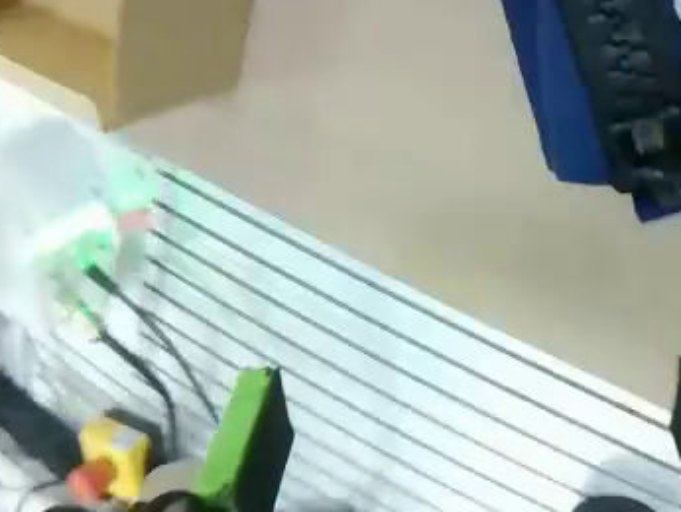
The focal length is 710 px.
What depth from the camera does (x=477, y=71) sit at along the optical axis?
10.82 inches

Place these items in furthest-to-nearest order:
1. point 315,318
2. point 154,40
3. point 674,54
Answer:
point 315,318 > point 154,40 > point 674,54

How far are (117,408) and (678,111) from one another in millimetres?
675

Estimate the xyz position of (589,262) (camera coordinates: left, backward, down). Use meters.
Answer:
(-0.103, -0.281, 0.004)

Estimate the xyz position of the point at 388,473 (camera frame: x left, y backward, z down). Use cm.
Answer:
(-3.7, -58.0, 18.4)

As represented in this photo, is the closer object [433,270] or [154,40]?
[154,40]

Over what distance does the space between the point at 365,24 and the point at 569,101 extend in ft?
0.424

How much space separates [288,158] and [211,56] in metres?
0.061

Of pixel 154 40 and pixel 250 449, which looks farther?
pixel 154 40

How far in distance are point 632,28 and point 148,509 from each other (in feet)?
0.517

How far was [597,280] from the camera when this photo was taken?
28.3 centimetres

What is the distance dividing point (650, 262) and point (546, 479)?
292 millimetres

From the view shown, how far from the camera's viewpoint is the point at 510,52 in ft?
0.869

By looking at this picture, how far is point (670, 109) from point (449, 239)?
0.148m

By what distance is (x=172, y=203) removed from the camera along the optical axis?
58.0cm

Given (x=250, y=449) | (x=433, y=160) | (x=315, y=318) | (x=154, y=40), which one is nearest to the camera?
(x=250, y=449)

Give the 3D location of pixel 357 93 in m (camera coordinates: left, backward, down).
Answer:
(-0.007, -0.306, -0.071)

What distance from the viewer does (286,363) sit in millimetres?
586

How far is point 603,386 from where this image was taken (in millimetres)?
453

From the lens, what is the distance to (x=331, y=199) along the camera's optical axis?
333 millimetres

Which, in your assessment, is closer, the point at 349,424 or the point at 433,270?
the point at 433,270

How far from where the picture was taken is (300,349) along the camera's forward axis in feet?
1.877

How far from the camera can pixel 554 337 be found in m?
0.303
